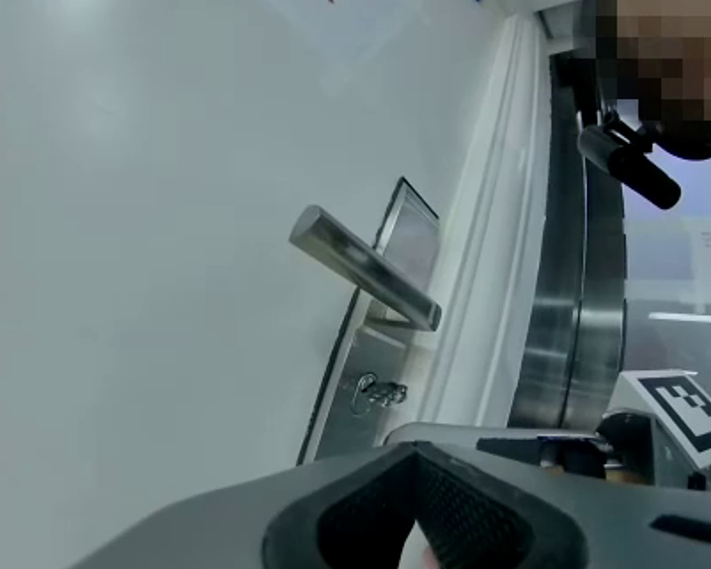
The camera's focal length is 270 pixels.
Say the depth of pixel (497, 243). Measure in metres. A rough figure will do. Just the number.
0.31
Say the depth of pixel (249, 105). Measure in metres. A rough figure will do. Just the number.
0.17
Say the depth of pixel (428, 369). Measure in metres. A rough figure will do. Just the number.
0.24
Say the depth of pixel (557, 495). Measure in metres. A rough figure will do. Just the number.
0.05
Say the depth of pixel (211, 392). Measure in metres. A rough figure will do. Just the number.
0.16
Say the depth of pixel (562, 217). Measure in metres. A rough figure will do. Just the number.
0.56
